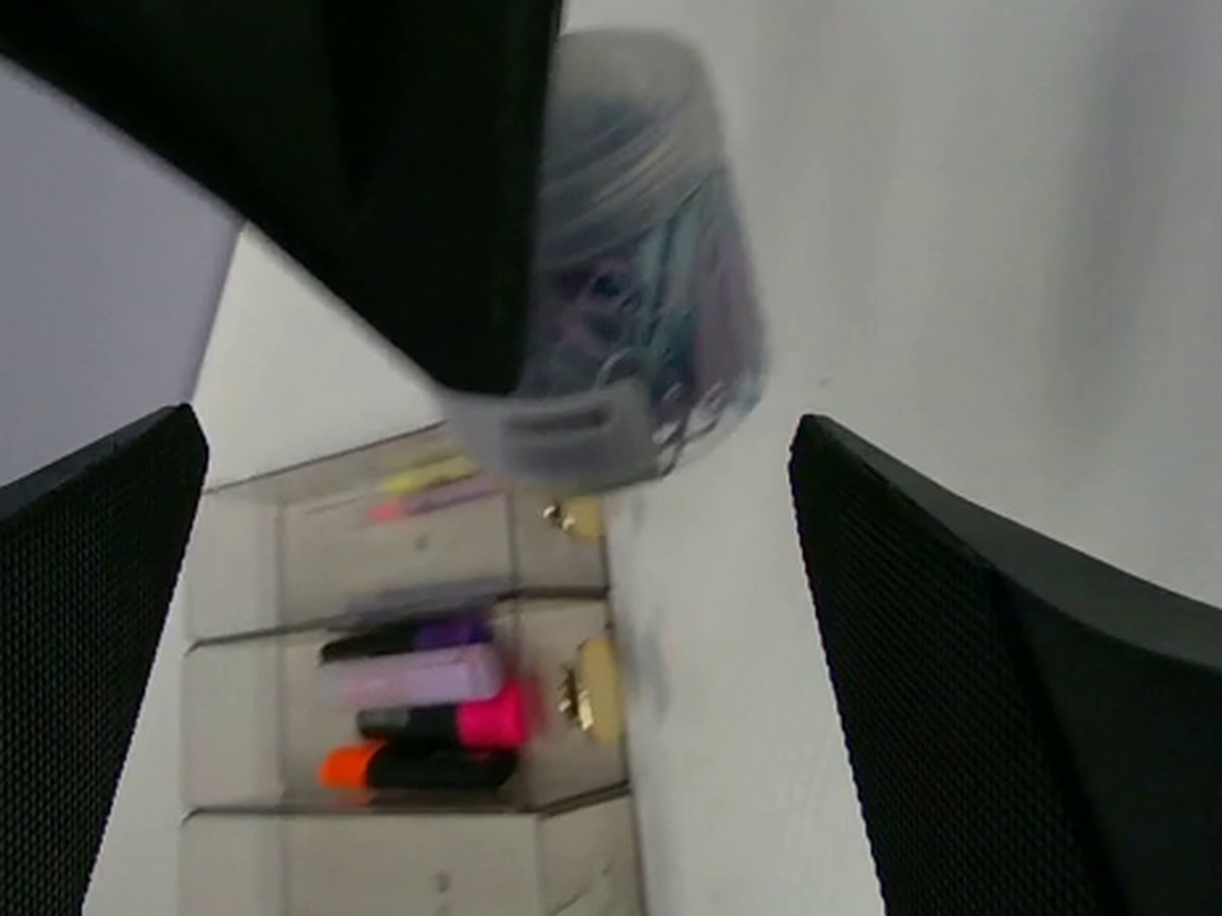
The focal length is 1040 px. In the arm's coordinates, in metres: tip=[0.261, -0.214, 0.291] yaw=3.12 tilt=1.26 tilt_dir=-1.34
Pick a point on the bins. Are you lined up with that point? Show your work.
Bins: pixel (384, 864)
Spot straight below the gripper: (491, 435)
Offset right in the image ≈ -0.303 m
Offset up in the image ≈ -0.143 m
Image right, in the arm's axes = (cos(yaw), sin(yaw)) = (cos(3.12), sin(3.12)) = (-1.000, 0.022)
Image up, in the arm's axes = (-sin(yaw), cos(yaw)) = (-0.022, -1.000)
Move = offset right · image right + offset up · image up = -0.303 · (-1.000, 0.022) + (-0.143) · (-0.022, -1.000) = (0.306, 0.136) m
Target = tip + move = (0.261, -0.214) + (0.306, 0.136) = (0.567, -0.078) m
Length of the move = √(0.306² + 0.136²) = 0.335 m
Lined up (within 0.02 m)? 0.335 ≥ 0.02, so no
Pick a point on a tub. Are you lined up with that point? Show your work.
Tub: pixel (647, 262)
Spot straight below the gripper: (491, 435)
Offset right in the image ≈ 0.027 m
Offset up in the image ≈ 0.022 m
Image right, in the arm's axes = (cos(yaw), sin(yaw)) = (cos(3.12), sin(3.12)) = (-1.000, 0.022)
Image up, in the arm's axes = (-sin(yaw), cos(yaw)) = (-0.022, -1.000)
Move = offset right · image right + offset up · image up = 0.027 · (-1.000, 0.022) + 0.022 · (-0.022, -1.000) = (-0.027, -0.021) m
Target = tip + move = (0.261, -0.214) + (-0.027, -0.021) = (0.234, -0.235) m
Length of the move = √((-0.027)² + (-0.021)²) = 0.034 m
Lined up (within 0.02 m)? 0.034 ≥ 0.02, so no
